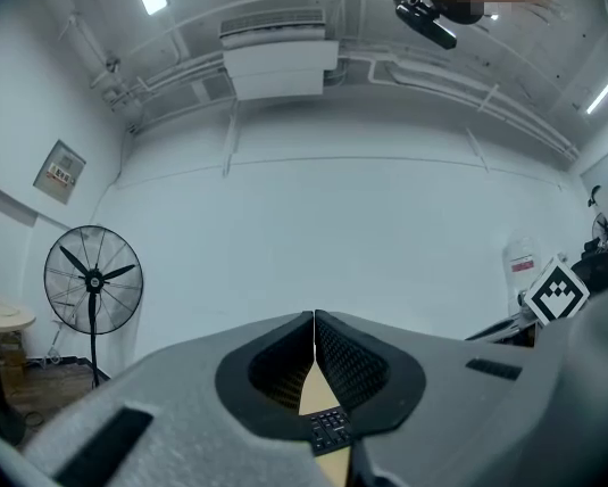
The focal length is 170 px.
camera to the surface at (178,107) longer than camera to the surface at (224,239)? yes
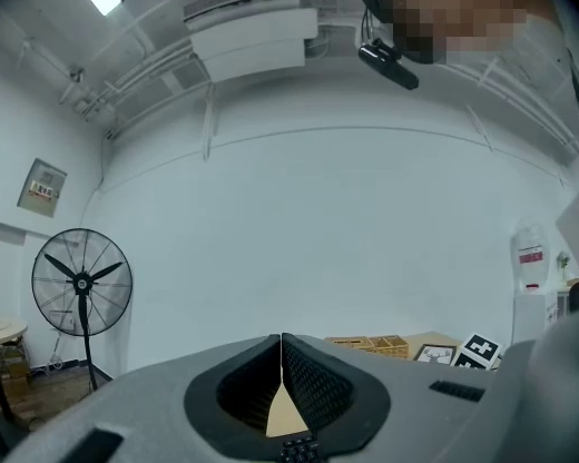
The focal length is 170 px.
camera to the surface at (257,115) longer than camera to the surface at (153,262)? yes
